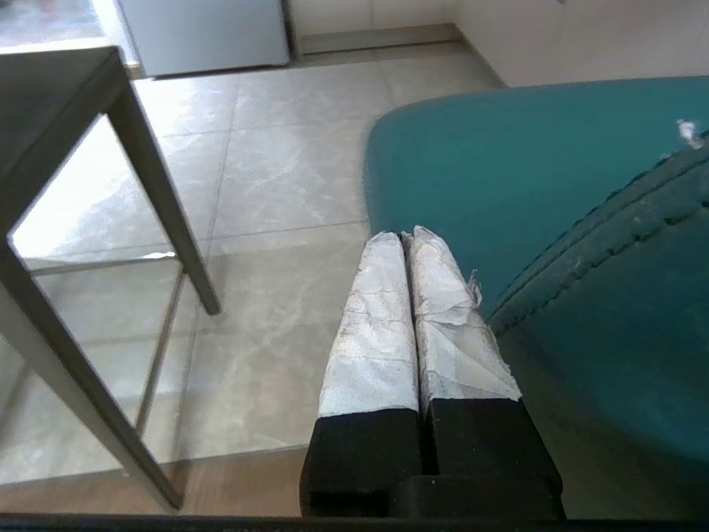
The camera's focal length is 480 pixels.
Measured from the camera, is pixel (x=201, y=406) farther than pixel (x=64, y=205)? no
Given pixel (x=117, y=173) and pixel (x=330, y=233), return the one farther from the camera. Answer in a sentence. I'd go with pixel (x=117, y=173).
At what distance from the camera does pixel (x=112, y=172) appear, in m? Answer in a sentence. It's about 1.58 meters away.
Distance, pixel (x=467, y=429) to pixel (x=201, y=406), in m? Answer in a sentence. The distance is about 0.93 meters.
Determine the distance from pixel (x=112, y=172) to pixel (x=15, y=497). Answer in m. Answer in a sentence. I get 1.06 meters.
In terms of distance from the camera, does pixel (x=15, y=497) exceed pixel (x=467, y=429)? yes
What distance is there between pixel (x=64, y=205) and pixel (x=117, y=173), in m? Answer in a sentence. I get 0.19 meters.
